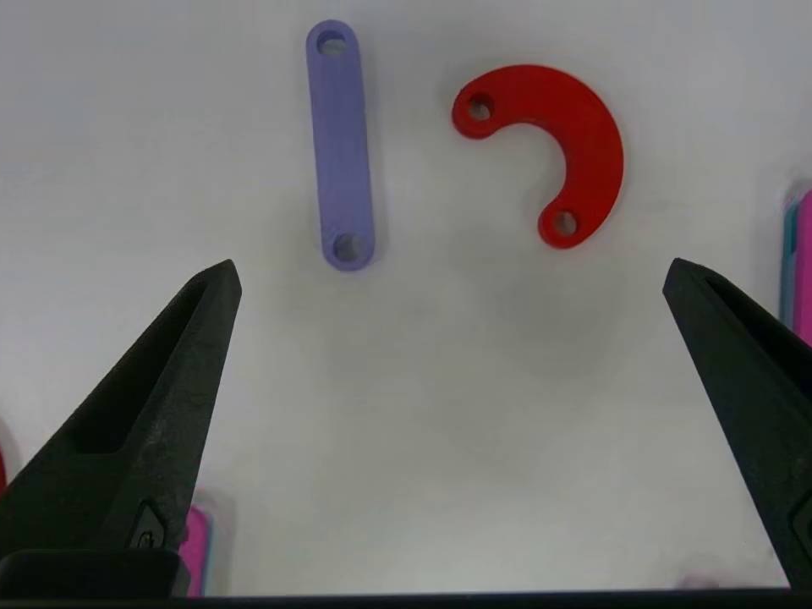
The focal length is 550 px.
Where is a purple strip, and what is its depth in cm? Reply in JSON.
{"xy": [341, 144], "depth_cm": 19.0}
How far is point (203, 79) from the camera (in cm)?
19.9
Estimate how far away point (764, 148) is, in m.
0.20
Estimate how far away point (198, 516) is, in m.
0.19
